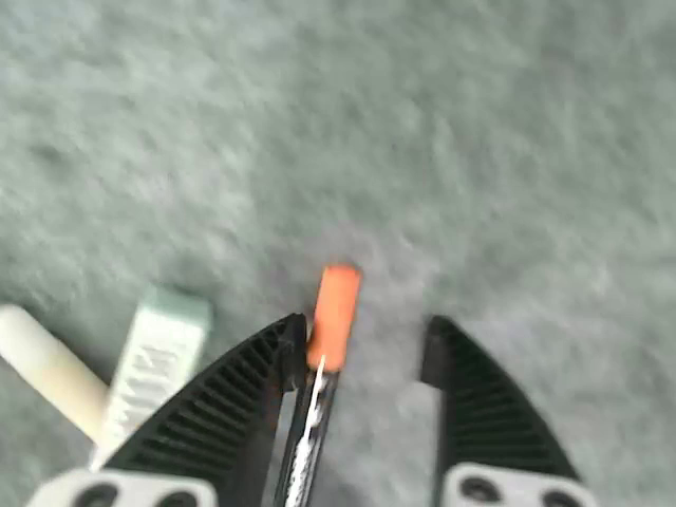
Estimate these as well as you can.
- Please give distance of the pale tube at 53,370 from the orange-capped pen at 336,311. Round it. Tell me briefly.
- Close to 3 in.
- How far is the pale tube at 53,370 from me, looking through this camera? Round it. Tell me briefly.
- I'd estimate 5 in.
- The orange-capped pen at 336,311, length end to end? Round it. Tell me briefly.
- Maybe 1 in.
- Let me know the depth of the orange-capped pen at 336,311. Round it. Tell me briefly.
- Estimated at 5 in.
